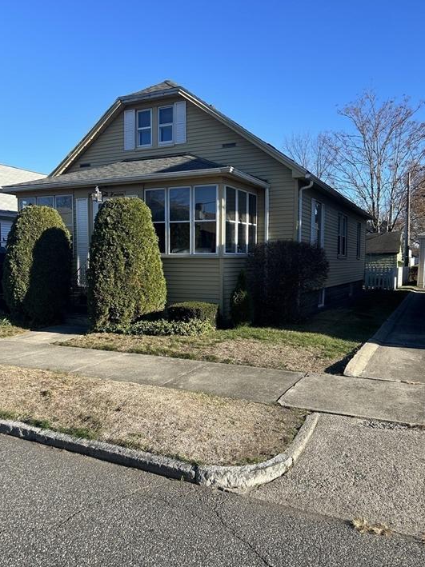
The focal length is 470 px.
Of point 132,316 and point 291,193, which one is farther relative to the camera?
point 291,193

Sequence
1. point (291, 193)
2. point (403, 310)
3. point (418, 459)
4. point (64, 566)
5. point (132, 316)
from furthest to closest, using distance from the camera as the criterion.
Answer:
1. point (403, 310)
2. point (291, 193)
3. point (132, 316)
4. point (418, 459)
5. point (64, 566)

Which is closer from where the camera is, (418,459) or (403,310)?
(418,459)

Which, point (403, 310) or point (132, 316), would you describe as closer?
point (132, 316)

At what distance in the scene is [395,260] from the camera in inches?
1195

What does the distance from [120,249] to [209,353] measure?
3.88 metres

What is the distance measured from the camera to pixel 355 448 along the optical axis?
4.49 m

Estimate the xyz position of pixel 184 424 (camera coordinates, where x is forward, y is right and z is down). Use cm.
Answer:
(495, -30, 149)

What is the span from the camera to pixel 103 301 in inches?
433

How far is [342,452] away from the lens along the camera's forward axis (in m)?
4.41

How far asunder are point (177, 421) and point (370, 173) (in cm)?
3838

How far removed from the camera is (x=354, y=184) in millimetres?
40306

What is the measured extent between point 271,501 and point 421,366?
203 inches

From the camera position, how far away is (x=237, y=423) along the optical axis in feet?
16.4

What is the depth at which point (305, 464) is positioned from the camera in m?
4.19

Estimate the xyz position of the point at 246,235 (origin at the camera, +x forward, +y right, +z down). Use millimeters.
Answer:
(13380, 985, -1374)

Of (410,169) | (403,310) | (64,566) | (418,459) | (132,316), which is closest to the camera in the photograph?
(64,566)

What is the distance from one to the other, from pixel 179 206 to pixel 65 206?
13.7 feet

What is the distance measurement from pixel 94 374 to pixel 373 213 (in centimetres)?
3649

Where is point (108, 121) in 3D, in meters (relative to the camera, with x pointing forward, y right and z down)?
(15.95, -3.53, -5.49)

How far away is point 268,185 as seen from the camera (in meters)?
13.4

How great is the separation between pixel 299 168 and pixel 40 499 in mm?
11024

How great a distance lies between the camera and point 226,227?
1242cm
